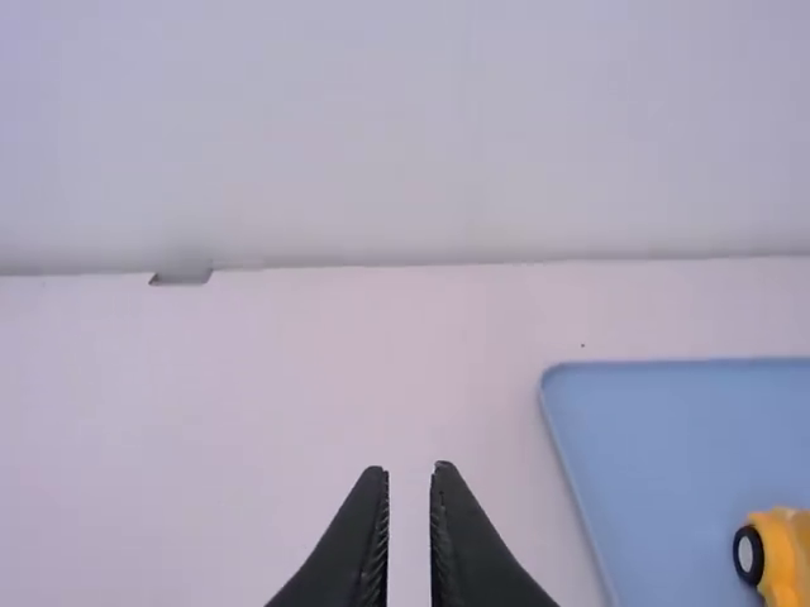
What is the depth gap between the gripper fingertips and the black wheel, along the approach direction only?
Around 10.9 cm forward.
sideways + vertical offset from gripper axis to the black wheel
The move is 18.1 cm right and 15.7 cm down.
